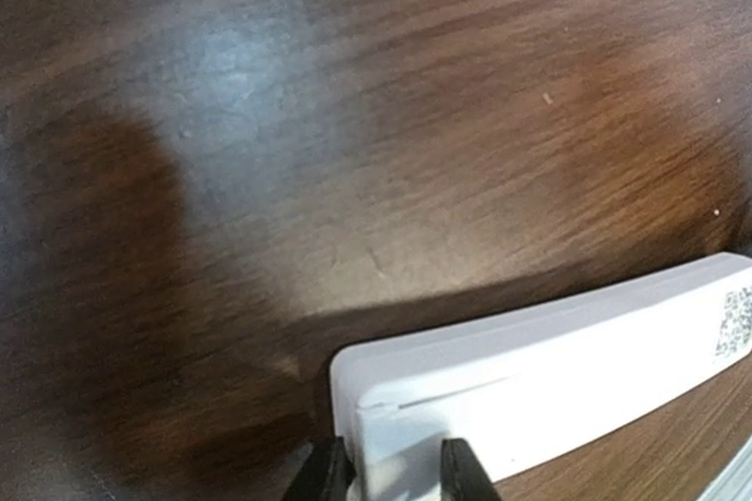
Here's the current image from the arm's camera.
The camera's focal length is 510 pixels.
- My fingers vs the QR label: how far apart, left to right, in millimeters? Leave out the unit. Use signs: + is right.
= +112
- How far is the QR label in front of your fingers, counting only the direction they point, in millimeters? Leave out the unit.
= 44
